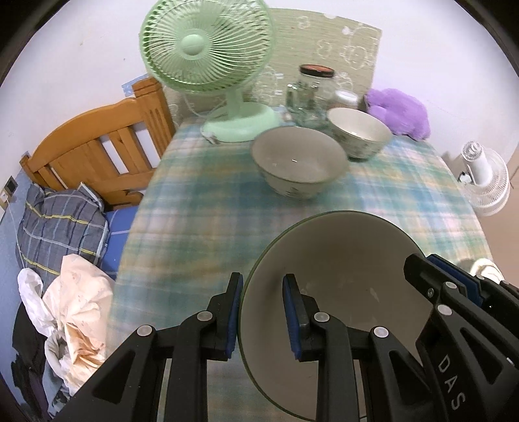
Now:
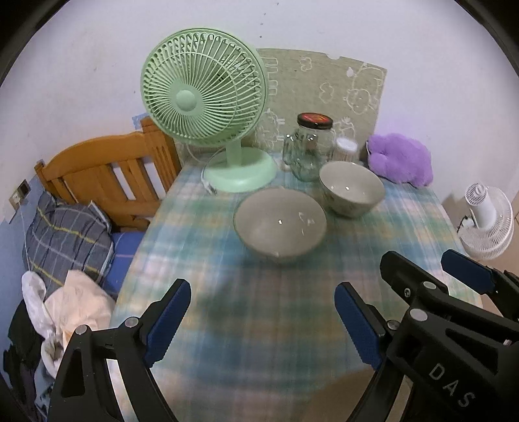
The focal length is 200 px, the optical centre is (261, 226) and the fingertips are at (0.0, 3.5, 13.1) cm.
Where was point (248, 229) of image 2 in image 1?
[267, 162]
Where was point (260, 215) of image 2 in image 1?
[277, 151]
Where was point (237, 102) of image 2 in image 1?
[245, 44]
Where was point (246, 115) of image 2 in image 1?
[254, 58]
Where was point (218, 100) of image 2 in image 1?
[225, 43]
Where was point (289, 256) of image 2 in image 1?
[315, 183]
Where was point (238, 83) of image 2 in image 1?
[246, 26]
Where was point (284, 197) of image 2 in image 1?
[299, 134]
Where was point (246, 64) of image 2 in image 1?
[254, 7]
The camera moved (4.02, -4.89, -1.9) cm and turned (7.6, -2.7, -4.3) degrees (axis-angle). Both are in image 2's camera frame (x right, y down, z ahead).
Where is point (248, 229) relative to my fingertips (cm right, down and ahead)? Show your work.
Match in image 1: (267, 162)
Lens distortion: small
With the camera's turn undone = (267, 162) rotated by (-7.6, 2.7, 4.3) degrees = (280, 191)
Parallax in y = 191 - 229 = -38 px
Pixels from centre = 191 - 226 = -35 px
Depth = (focal length · move down - pixels from centre · move ahead) / parallax = (200 · (-4.89) - (-35) · (-1.9)) / (-38) = (-978 - 66.5) / (-38) = -1044.5 / (-38) = 27.5 cm
Right of the camera = (x - centre x) · depth / focal length = (248 - 261) · 27.5 / 200 = -1.8 cm
Down from the camera = (y - centre y) · depth / focal length = (229 - 226) · 27.5 / 200 = 0.4 cm
Offset = (right, down, depth) - fingertips = (-1.8, 0.4, 27.5) - (0.0, 3.5, 13.1) = (-1.8, -3.1, 14.4) cm
Would the fingertips close on that exact spot? no
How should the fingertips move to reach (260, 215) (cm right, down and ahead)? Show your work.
Match in image 1: (277, 151)
Lens distortion: too large to triangulate
Depth by eye ≈ 30.3 cm
Right of the camera = (x - centre x) · depth / focal length = (260 - 261) · 30.3 / 200 = -0.2 cm
Down from the camera = (y - centre y) · depth / focal length = (215 - 226) · 30.3 / 200 = -1.7 cm
Offset = (right, down, depth) - fingertips = (-0.2, -1.7, 30.3) - (0.0, 3.5, 13.1) = (-0.2, -5.2, 17.2) cm
Would the fingertips close on that exact spot? no
